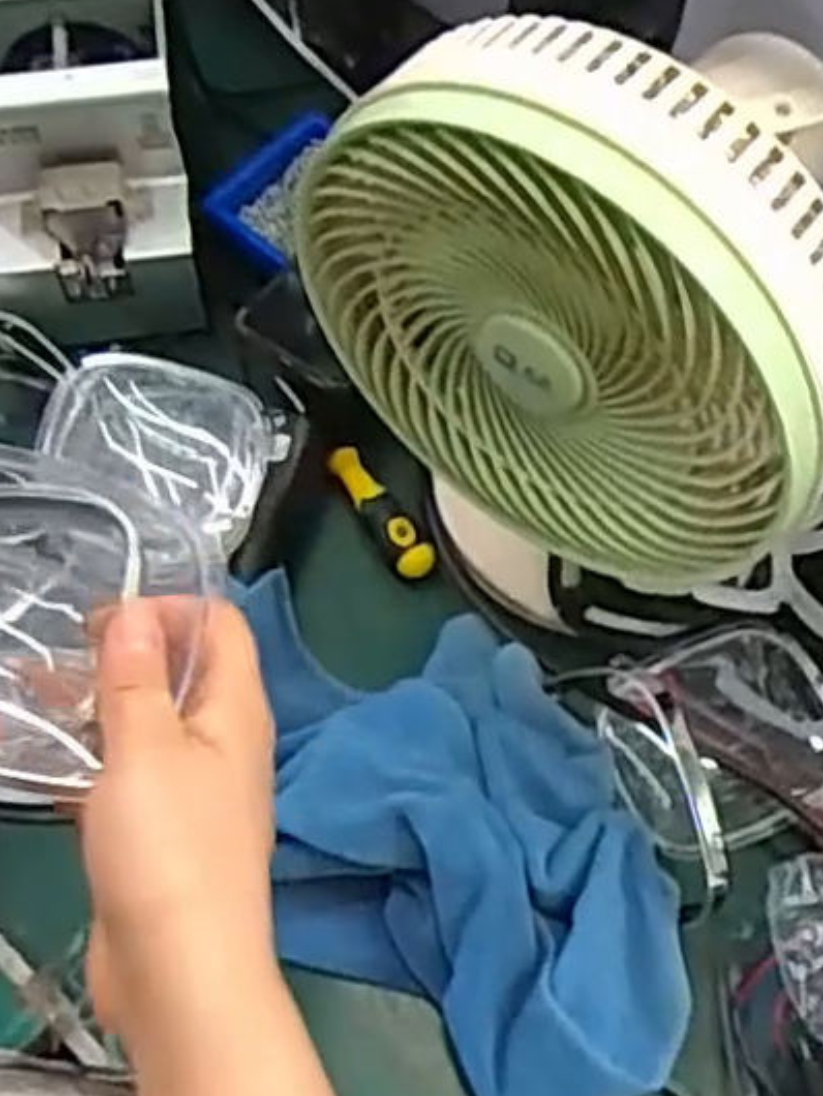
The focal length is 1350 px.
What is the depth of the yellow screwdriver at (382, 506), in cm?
73.6
